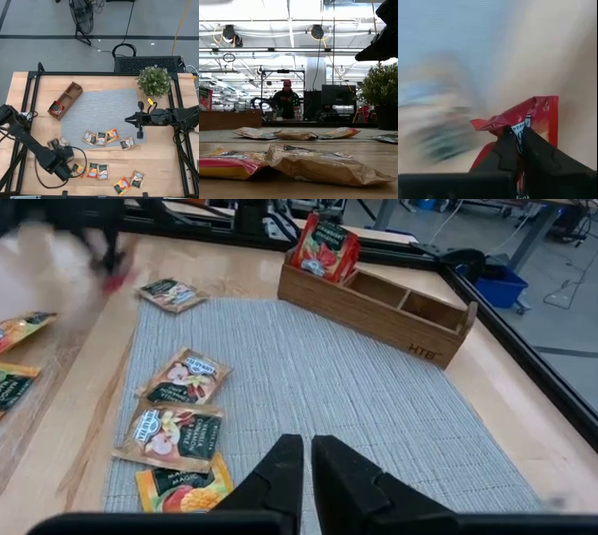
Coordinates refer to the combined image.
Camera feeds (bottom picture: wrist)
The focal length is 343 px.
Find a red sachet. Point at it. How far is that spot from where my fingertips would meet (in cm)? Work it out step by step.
Where the fingertips would meet: at (308, 441), depth ~ 10.9 cm
Red sachet: at (324, 244), depth ~ 44.1 cm
Ahead = object depth - fingertip depth = 44.1 - 10.9 = 33.2 cm
Right of the fingertips ~ 5.3 cm
Down from the fingertips ~ -19.8 cm
Straight-line distance = sqrt(ahead**2 + right**2 + down**2) = sqrt(33.2**2 + 5.3**2 + (-19.8)**2) = 39.0 cm
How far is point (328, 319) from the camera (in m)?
0.460
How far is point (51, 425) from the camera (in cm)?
27.7
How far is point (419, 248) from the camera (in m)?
0.660
